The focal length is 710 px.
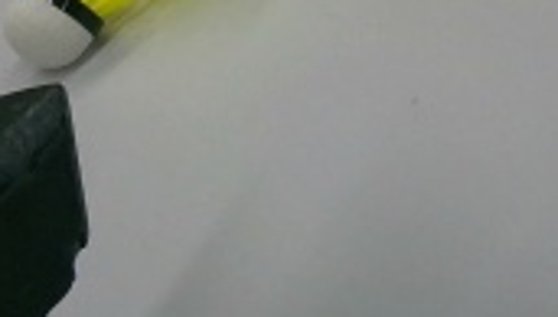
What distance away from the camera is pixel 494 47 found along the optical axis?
194 mm

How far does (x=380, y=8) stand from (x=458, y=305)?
10.7 centimetres

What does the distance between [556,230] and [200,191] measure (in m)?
0.090

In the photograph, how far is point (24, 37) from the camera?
0.755ft

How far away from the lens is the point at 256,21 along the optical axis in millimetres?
232

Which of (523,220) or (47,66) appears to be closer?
(523,220)

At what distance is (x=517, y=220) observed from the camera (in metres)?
0.156

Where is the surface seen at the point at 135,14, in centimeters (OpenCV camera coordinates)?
(-5.0, -5.0, 25.4)

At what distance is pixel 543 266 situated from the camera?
0.147 m

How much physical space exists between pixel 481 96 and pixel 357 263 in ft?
0.191

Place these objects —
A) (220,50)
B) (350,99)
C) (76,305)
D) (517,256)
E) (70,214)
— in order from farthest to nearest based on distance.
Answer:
(220,50) → (350,99) → (76,305) → (517,256) → (70,214)

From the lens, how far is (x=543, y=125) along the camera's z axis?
17.1cm

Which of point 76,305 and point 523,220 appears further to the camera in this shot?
point 76,305

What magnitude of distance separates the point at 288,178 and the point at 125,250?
4.5cm

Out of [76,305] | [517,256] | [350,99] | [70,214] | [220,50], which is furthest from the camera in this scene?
[220,50]

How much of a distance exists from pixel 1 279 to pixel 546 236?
11.4 cm

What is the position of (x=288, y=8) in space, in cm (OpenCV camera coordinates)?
(0.4, -4.9, 23.2)

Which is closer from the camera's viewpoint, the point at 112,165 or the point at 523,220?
the point at 523,220

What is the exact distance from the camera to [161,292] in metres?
0.171

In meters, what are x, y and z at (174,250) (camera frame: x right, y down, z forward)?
(-0.025, 0.023, 0.179)

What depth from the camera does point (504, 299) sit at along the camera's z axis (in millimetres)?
145

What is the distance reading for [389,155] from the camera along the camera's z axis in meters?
0.179

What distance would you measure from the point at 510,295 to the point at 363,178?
4.8cm
